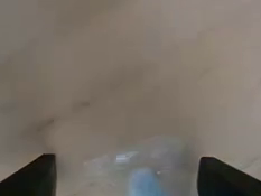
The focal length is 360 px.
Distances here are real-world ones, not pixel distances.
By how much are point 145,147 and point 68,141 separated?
2.3 centimetres

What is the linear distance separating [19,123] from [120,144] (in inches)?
1.21

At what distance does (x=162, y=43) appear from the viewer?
0.342 feet

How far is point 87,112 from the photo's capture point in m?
0.106

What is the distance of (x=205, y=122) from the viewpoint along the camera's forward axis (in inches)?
4.40

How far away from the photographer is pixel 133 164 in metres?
0.112

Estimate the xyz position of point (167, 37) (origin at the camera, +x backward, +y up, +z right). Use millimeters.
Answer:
(-104, 17, 10)

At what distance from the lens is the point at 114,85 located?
0.345ft

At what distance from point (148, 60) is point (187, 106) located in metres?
0.018

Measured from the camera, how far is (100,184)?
0.112m

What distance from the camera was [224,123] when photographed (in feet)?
0.370

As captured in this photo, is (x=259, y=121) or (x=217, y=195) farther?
(x=259, y=121)

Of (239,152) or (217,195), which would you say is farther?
(239,152)

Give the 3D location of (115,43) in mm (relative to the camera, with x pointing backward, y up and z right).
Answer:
(-102, 15, -4)

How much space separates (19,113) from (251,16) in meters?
0.071

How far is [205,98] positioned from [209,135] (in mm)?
11

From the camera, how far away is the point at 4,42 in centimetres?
9.8

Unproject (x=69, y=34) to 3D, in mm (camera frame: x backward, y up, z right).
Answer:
(-100, 18, -17)

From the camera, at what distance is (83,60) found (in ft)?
0.336
